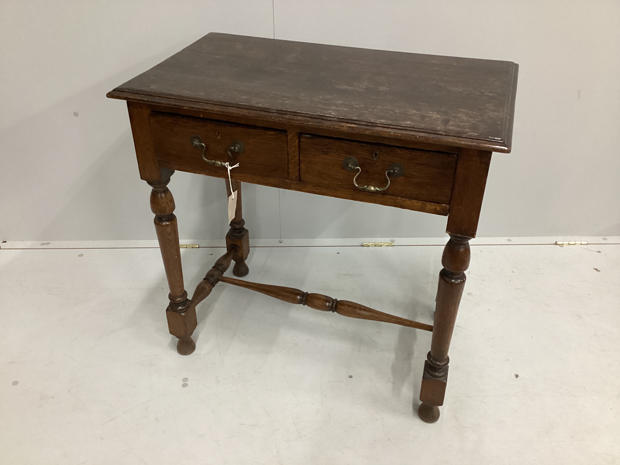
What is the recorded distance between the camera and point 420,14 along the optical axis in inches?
82.9

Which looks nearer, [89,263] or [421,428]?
[421,428]

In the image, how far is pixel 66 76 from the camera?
7.31 feet

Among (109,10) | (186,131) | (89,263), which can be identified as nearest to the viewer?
(186,131)

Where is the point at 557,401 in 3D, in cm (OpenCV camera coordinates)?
(86, 59, 184)

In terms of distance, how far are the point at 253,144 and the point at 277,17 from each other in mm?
863

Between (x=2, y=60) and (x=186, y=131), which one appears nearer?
(x=186, y=131)

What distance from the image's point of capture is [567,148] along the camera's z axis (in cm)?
240

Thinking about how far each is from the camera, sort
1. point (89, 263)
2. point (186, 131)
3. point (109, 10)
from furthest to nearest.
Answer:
1. point (89, 263)
2. point (109, 10)
3. point (186, 131)

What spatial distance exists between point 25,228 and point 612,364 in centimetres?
268

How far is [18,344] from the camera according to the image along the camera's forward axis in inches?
80.9

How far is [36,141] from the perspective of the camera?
2388 millimetres

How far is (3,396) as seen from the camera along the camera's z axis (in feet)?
6.05

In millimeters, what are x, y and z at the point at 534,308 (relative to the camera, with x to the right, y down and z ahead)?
(955, 321, 2237)

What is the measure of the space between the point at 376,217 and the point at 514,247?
2.31 feet

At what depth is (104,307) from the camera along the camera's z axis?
7.36 feet

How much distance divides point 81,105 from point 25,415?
1.28 metres

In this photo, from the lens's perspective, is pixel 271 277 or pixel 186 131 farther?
pixel 271 277

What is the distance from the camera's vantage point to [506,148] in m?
1.24

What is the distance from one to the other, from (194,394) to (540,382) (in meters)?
1.24

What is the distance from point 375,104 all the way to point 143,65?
4.00ft

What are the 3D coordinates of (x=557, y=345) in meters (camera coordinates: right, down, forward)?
(0.97, 0.44, 2.06)

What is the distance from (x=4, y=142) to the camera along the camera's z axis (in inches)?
94.2
